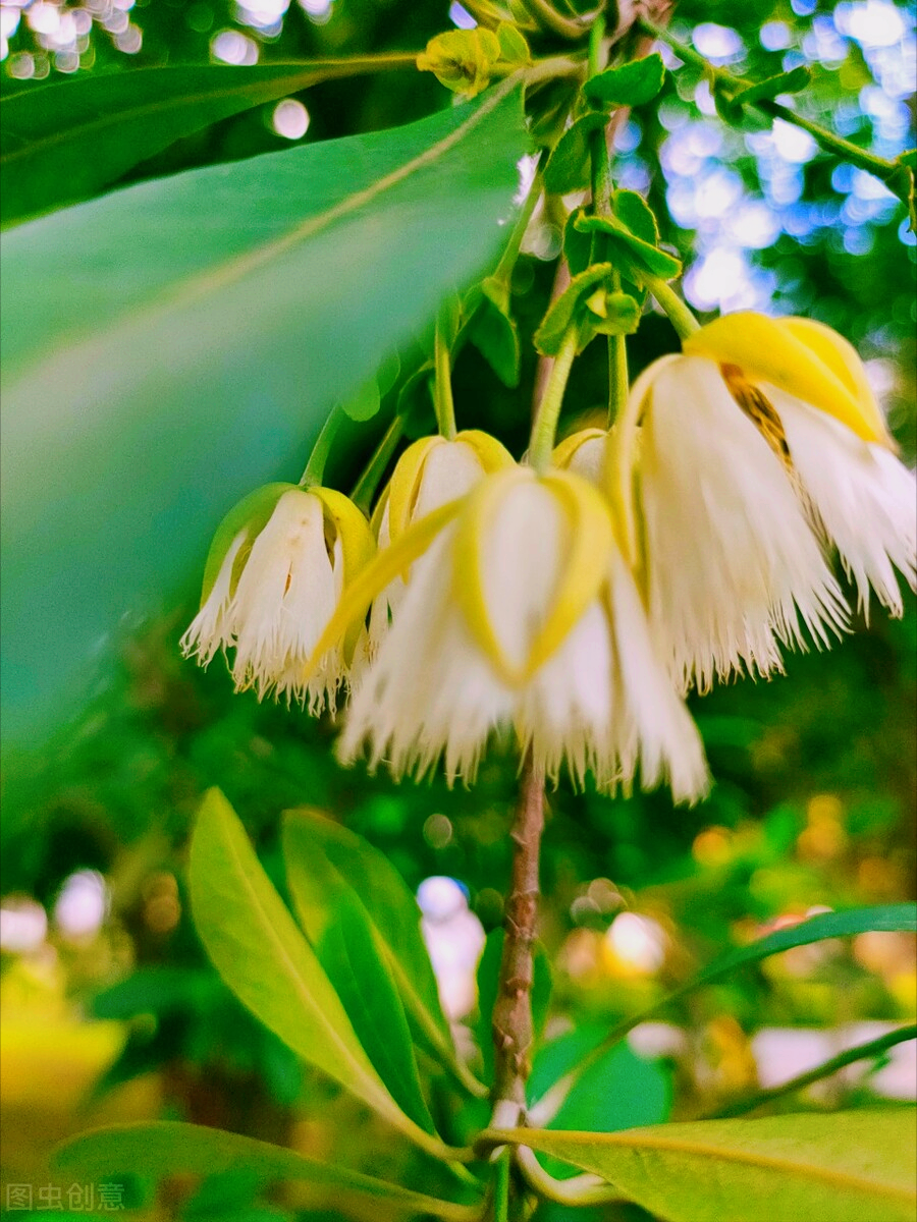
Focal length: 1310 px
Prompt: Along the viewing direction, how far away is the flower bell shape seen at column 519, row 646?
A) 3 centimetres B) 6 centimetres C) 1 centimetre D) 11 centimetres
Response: D

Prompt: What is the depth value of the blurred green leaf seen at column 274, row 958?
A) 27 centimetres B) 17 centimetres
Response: B

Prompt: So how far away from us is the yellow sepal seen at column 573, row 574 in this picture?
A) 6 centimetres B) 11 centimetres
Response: B

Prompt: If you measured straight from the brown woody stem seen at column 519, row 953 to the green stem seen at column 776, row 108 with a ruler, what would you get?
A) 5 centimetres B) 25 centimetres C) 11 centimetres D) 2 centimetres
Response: C

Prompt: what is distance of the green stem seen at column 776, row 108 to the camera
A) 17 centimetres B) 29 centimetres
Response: A

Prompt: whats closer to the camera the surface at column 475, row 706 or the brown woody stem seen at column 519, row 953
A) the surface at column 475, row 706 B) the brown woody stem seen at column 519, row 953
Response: A

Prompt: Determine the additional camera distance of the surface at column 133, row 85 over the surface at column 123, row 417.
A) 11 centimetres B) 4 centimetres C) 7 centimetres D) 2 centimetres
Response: C

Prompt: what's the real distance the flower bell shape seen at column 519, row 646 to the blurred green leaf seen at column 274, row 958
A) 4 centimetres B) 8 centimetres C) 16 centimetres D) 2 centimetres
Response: B

